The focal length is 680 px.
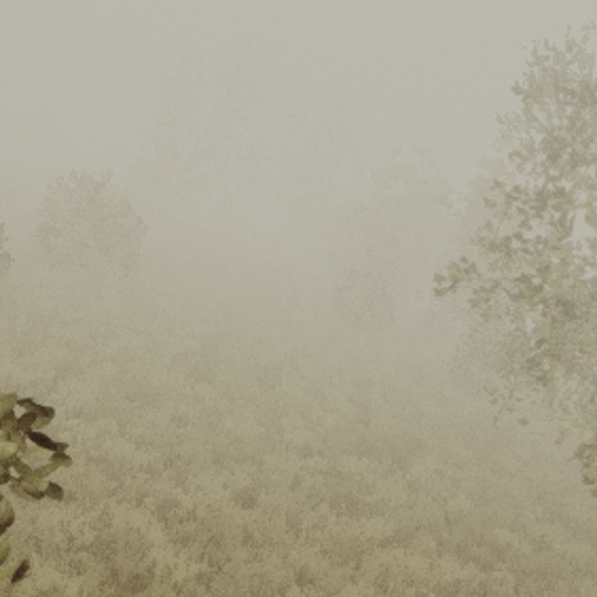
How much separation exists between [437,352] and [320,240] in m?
23.1

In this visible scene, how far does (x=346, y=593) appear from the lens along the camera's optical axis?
686 centimetres

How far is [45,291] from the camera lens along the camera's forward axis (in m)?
15.8

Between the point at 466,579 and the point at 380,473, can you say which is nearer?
the point at 466,579

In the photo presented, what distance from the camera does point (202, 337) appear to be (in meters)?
16.1

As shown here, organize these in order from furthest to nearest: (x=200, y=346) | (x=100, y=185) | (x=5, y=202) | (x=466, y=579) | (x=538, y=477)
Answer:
(x=5, y=202) > (x=100, y=185) > (x=200, y=346) > (x=538, y=477) > (x=466, y=579)

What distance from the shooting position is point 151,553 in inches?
258

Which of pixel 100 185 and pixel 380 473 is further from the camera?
pixel 100 185

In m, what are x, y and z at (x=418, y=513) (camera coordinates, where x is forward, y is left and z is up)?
(8.56, -1.54, -2.67)

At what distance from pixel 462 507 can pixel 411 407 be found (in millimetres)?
4190

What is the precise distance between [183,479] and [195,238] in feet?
84.1

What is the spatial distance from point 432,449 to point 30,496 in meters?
9.01

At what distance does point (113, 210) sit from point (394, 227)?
597 inches

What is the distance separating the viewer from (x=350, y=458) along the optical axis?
9.71 metres

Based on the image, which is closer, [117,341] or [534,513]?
[534,513]

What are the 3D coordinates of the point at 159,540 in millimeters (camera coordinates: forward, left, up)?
(6609, 1225, -2205)

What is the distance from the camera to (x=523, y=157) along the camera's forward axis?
9.86m

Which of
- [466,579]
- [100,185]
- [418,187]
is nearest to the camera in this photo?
[466,579]

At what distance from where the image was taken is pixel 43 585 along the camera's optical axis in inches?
229

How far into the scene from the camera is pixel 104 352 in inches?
505

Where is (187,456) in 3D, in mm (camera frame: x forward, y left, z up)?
(9306, 1394, -2040)

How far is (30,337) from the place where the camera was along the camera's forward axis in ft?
42.1
